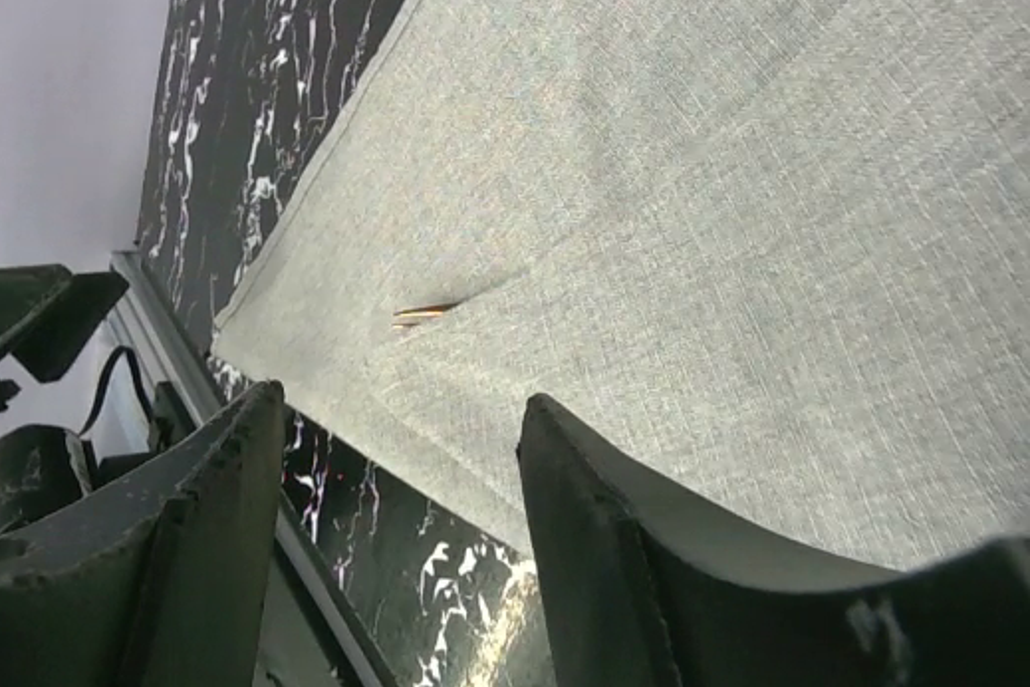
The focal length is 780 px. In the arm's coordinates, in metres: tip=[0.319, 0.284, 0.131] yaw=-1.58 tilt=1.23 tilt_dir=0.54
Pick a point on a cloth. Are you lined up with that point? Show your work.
Cloth: pixel (683, 116)
Going straight down, the gripper lands at: (737, 387)
Gap right in the picture ≈ -0.015 m
Gap up in the picture ≈ 0.080 m
Picture right, in the arm's axes = (cos(yaw), sin(yaw)) = (cos(-1.58), sin(-1.58)) = (-0.009, -1.000)
Picture up, in the arm's axes = (-sin(yaw), cos(yaw)) = (1.000, -0.009)
Move = gap right × picture right + gap up × picture up = -0.015 × (-0.009, -1.000) + 0.080 × (1.000, -0.009) = (0.080, 0.014) m
Goal = tip + move = (0.319, 0.284) + (0.080, 0.014) = (0.399, 0.298) m
Distance to move = √(0.080² + 0.014²) = 0.081 m
Lined up (within 0.02 m)? 0.081 ≥ 0.02, so no
